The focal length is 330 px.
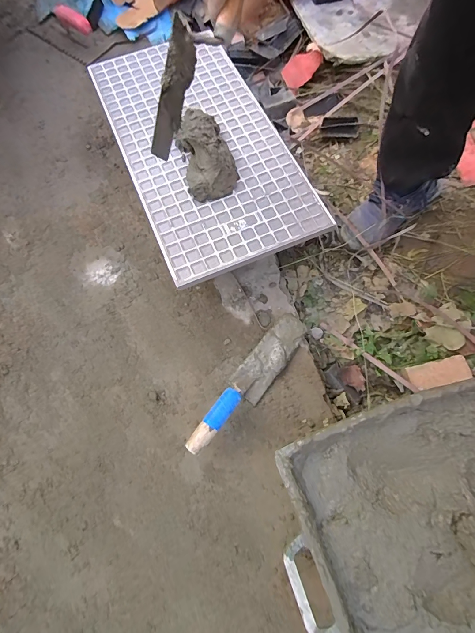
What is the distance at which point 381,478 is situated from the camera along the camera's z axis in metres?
0.501

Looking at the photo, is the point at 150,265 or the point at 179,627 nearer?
the point at 179,627

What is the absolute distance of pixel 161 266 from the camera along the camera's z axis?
0.705m

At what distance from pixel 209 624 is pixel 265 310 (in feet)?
1.679

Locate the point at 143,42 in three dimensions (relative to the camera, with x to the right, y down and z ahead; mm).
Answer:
(-264, -772, 930)

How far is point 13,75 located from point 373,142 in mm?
989

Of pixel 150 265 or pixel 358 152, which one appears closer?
pixel 150 265

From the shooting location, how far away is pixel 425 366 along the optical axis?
0.637m

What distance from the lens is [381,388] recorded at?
662mm

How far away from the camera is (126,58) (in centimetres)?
73.7

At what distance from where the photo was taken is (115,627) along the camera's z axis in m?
0.505

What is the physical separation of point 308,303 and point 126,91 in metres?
0.602

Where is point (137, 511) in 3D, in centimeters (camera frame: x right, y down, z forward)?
(-16.7, 32.6, 55.2)

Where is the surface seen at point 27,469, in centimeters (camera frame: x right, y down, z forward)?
(-37.5, 27.4, 59.0)

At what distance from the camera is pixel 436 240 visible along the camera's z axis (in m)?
0.700

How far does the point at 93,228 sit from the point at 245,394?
50.5 cm

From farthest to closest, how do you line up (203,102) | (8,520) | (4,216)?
1. (4,216)
2. (203,102)
3. (8,520)

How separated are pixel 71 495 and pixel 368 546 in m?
0.477

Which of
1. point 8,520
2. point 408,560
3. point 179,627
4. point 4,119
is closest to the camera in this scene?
point 408,560

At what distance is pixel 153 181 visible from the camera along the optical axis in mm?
620

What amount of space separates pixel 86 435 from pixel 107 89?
0.709 m

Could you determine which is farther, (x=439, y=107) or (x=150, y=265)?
(x=150, y=265)

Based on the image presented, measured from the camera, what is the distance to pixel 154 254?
28.15 inches
